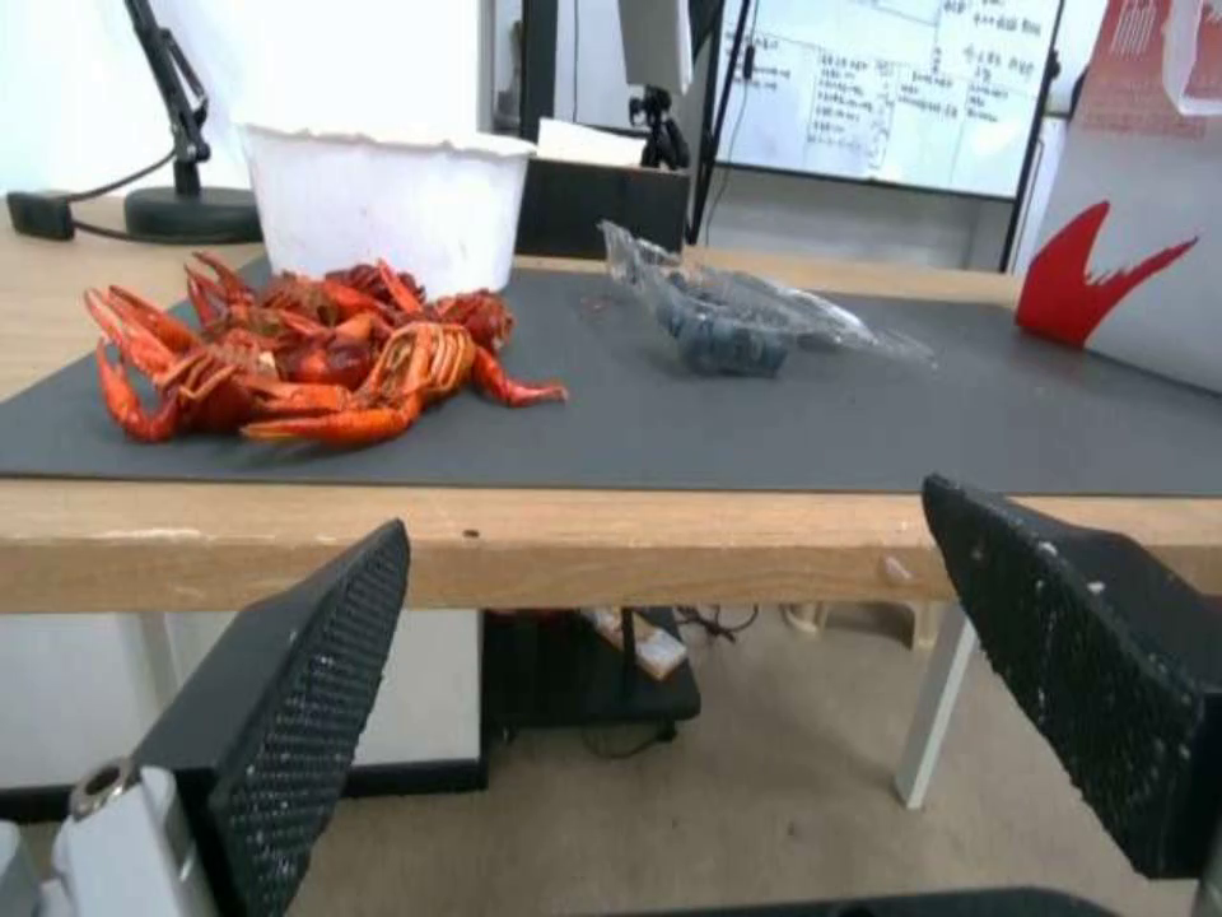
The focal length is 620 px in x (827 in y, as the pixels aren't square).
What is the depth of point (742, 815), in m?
1.132
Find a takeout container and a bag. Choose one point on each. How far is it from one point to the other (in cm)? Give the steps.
Takeout container: pixel (430, 205), depth ~ 43.0 cm
Bag: pixel (1122, 284), depth ~ 52.0 cm
Offset across the image ~ 55.9 cm
Depth offset = 52.0 - 43.0 = 9.0 cm
Distance = sqrt(offset across the image**2 + depth offset**2) = sqrt(55.9**2 + 9.0**2) = 56.6 cm
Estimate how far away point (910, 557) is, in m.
0.247
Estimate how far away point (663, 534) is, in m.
0.239
